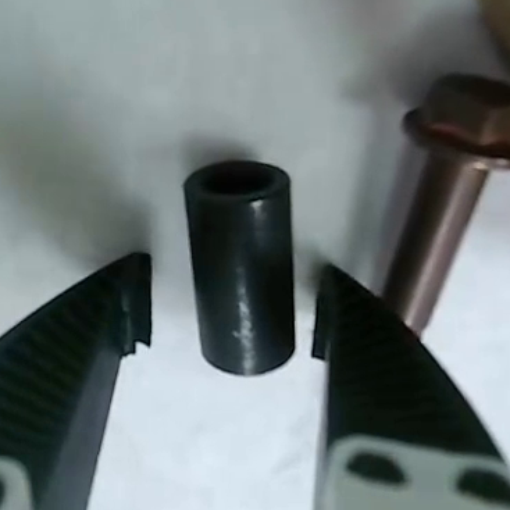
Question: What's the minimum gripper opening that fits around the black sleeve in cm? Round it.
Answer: ~2 cm.

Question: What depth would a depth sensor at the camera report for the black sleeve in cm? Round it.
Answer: ~11 cm.

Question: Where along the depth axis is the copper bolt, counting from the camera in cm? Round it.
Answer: ~11 cm.

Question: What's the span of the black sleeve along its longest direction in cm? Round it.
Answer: ~4 cm.

